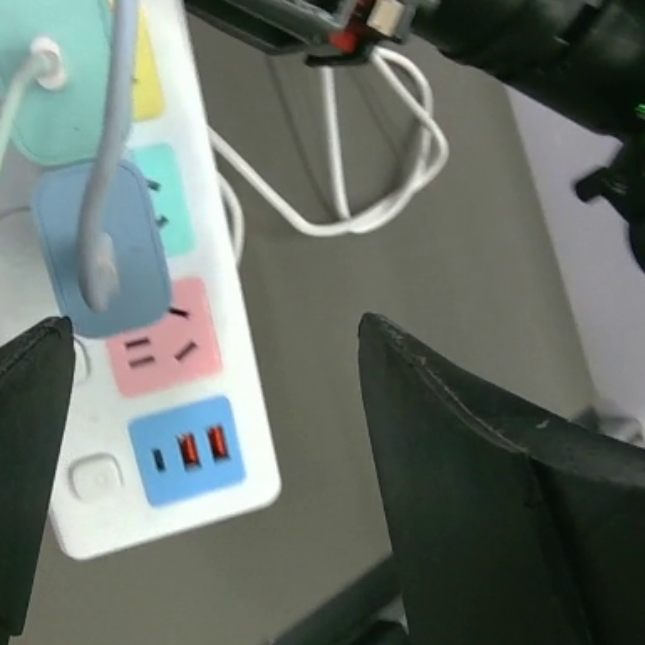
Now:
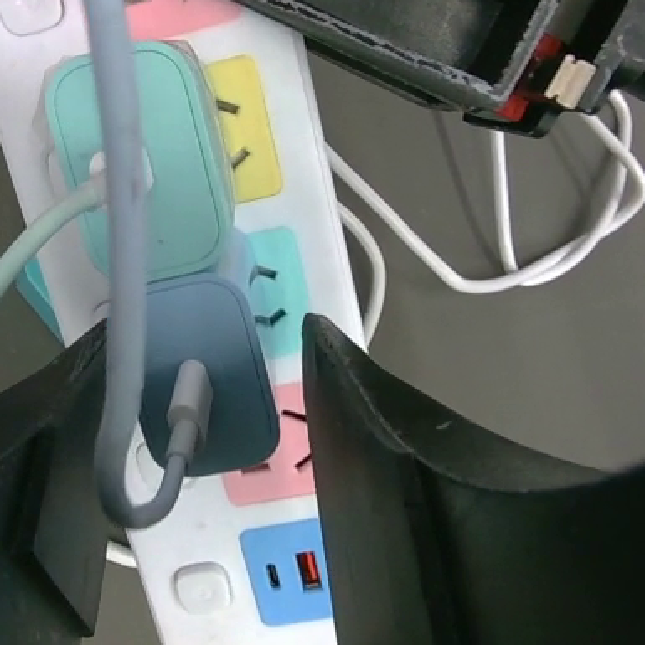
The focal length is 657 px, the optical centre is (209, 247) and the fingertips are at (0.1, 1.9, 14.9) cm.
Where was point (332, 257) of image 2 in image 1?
[205, 171]
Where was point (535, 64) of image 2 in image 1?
[359, 5]
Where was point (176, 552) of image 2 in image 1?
[73, 444]
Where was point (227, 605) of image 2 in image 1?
[117, 491]
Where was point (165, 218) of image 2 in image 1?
[79, 111]
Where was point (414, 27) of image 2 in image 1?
out of view
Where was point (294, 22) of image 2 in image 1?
out of view
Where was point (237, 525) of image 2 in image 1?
[126, 415]
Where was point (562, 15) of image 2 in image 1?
out of view
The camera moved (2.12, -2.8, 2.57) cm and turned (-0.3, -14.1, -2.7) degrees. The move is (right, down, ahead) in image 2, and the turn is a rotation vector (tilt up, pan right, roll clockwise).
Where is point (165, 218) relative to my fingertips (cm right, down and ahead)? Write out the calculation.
In image 1: (79, 111)
Lens distortion: small
With the camera's turn undone = (79, 111) rotated by (0.3, 14.1, 2.7) degrees = (249, 108)
Disparity in y = 108 − 218 = -110 px
Pixels from centre = 108 − 247 = -139 px
Depth = (focal length × move down − pixels from centre × move ahead) / disparity = (657 × (-2.8) − (-139) × 2.57) / (-110) = (-1839.6 − (-357.23)) / (-110) = -1482.37 / (-110) = 13.5 cm
Right of the camera = (x − centre x) × depth / focal length = (165 − 209) × 13.5 / 657 = -0.9 cm
Down from the camera = (y − centre y) × depth / focal length = (218 − 247) × 13.5 / 657 = -0.6 cm
From the fingertips = (right, down, depth) − fingertips = (-0.9, -0.6, 13.5) − (0.1, 1.9, 14.9) = (-1.0, -2.5, -1.4) cm
Between the fingers? no
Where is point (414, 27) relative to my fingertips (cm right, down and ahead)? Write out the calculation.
In image 1: out of view, so can't triangulate
Depth ≈ 13.8 cm
Right of the camera = (x − centre x) × depth / focal length = (414 − 209) × 13.8 / 657 = 4.3 cm
Down from the camera = (y − centre y) × depth / focal length = (27 − 247) × 13.8 / 657 = -4.6 cm
From the fingertips = (right, down, depth) − fingertips = (4.3, -4.6, 13.8) − (0.1, 1.9, 14.9) = (4.2, -6.5, -1.1) cm
Between the fingers? no
